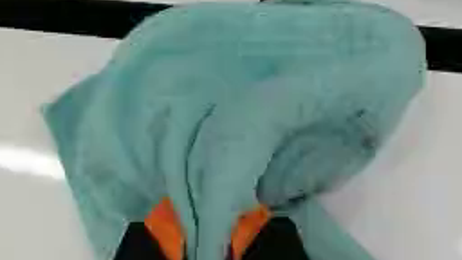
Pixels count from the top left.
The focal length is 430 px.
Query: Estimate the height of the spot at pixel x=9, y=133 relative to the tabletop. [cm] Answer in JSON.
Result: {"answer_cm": 0.0}
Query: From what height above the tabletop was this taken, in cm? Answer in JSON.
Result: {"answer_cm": 20.4}
